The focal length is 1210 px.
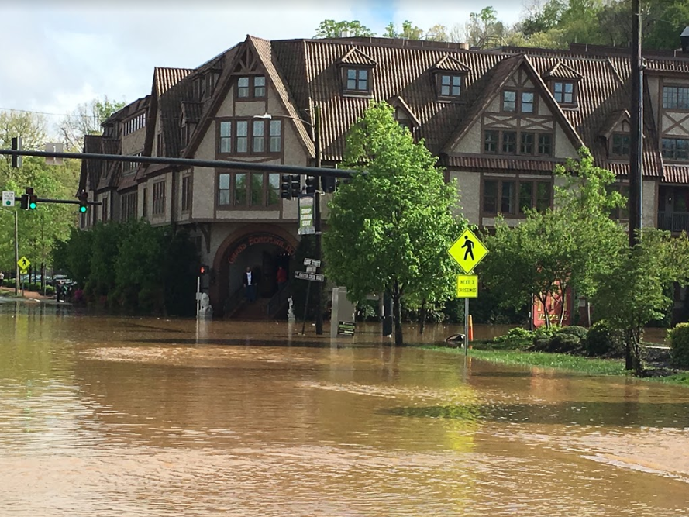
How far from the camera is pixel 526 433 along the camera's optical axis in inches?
615

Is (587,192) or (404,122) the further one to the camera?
(404,122)

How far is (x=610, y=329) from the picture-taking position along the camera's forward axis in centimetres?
3102

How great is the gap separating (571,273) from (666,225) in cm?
2608

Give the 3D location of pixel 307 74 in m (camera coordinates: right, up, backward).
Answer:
(-1.81, 8.99, -58.94)

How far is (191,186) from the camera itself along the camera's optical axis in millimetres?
61495

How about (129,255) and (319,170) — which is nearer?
(319,170)

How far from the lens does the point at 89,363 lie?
26.6 metres

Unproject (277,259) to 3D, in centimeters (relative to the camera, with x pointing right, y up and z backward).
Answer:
(-360, -4, -6531)

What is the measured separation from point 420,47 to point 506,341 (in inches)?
1145

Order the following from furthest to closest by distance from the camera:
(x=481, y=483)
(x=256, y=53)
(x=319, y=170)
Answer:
(x=256, y=53) → (x=319, y=170) → (x=481, y=483)

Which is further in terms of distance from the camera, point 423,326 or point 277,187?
point 277,187

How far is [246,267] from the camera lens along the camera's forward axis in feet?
210

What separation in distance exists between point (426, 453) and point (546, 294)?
26.0 metres

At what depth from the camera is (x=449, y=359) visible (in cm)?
3128

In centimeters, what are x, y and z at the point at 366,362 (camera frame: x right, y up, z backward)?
(55, -252, -2936)

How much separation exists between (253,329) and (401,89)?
58.7ft

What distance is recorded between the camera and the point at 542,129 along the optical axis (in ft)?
195

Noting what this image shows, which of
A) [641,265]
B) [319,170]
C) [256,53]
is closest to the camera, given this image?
[641,265]

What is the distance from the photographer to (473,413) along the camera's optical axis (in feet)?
59.0

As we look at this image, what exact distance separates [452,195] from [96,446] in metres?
28.0

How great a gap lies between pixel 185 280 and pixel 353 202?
87.1ft

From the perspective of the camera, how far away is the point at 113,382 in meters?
21.9
